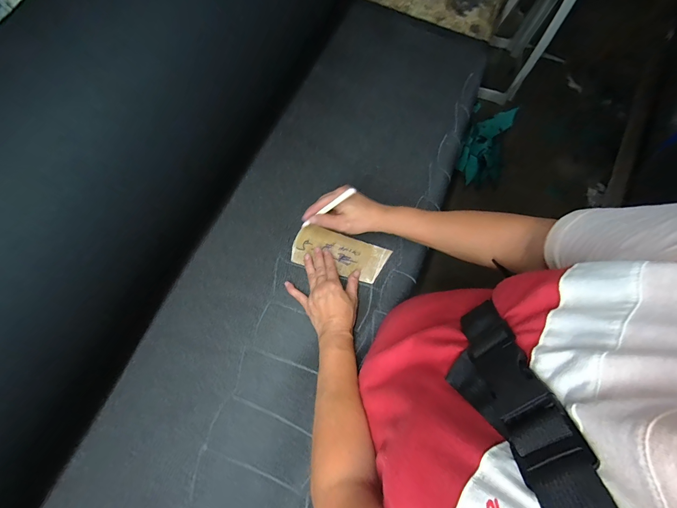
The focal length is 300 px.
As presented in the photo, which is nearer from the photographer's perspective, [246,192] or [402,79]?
[246,192]

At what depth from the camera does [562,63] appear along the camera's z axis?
1.541 meters

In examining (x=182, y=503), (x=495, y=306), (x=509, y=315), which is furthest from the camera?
(x=182, y=503)

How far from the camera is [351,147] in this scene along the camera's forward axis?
0.579m

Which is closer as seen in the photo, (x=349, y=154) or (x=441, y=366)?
(x=441, y=366)

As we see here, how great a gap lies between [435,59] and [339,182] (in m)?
0.351

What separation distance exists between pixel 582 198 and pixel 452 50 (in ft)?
3.710

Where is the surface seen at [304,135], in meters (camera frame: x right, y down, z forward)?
(-0.066, -0.228, 0.581)

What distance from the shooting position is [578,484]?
149mm

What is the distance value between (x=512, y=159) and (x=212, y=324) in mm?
1429

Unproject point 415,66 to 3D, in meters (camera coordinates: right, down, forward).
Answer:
(0.159, -0.386, 0.625)

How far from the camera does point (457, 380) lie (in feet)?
0.827

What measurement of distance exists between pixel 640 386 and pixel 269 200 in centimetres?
49.5

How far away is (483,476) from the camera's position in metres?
0.180

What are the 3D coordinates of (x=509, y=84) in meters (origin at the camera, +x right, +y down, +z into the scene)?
(0.835, -0.830, 1.481)

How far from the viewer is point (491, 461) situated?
183mm

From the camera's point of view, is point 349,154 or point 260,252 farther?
point 349,154

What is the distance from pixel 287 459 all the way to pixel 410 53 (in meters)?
0.775

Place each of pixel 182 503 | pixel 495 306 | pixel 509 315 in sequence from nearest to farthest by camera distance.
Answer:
pixel 509 315 < pixel 495 306 < pixel 182 503

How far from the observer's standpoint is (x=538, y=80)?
155.0cm

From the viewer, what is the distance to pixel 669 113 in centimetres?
87.4

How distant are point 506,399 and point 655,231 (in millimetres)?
162

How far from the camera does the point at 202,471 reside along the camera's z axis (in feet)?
1.411
